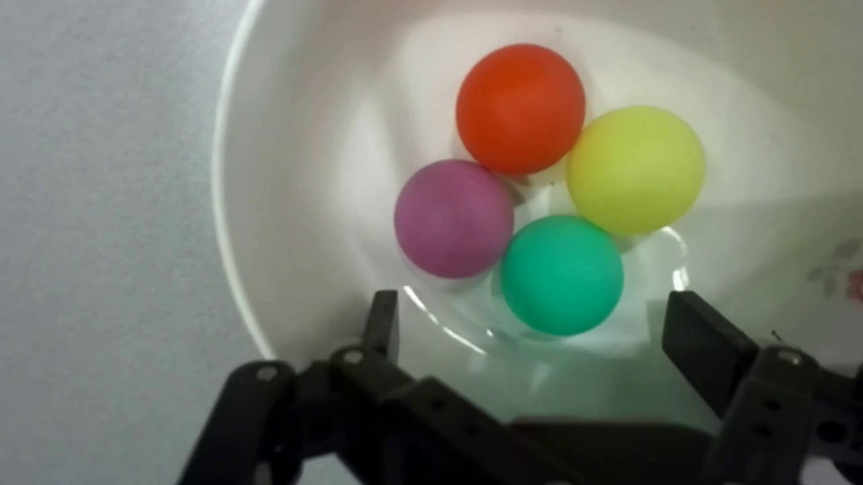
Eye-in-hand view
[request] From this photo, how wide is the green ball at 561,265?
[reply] Roughly 3.7 centimetres.
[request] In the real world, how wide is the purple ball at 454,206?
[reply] Roughly 3.7 centimetres.
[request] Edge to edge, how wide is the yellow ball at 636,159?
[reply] Roughly 3.9 centimetres.
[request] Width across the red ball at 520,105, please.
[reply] Roughly 3.8 centimetres.
